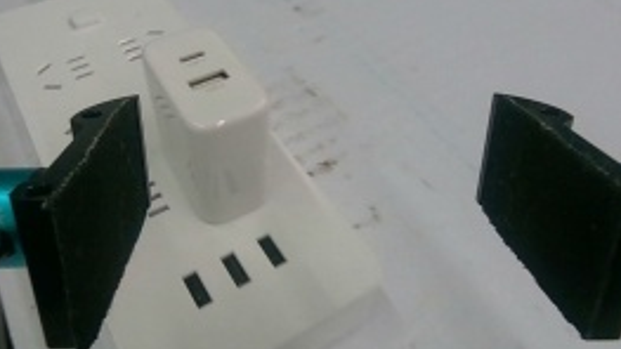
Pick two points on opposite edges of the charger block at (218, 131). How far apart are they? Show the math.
Physical size: about 6.3 cm
Edges: (193, 31), (239, 214)
Size in the image = sqrt((239 - 193)^2 + (214 - 31)^2) = 189 px
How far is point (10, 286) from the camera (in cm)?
19.3
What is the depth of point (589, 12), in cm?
32.2
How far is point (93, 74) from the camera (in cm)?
22.8
